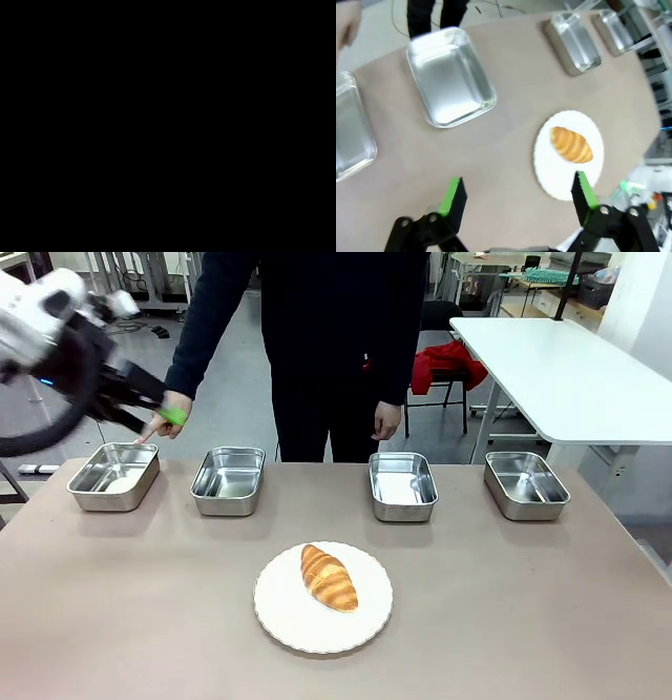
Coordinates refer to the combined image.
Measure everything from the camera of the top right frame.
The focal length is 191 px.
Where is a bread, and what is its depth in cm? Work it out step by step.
Location: (572, 145)
Endpoints: (565, 160), (576, 132)
Span in the image = sqrt((576 - 565)^2 + (160 - 132)^2) = 30 px
Physical span ≈ 6.9 cm
Depth = focal length * physical span / span in the image = 191 * 6.9 / 30 = 43.9 cm
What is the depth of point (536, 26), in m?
0.477
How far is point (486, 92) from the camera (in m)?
0.367
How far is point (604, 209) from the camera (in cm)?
8.6
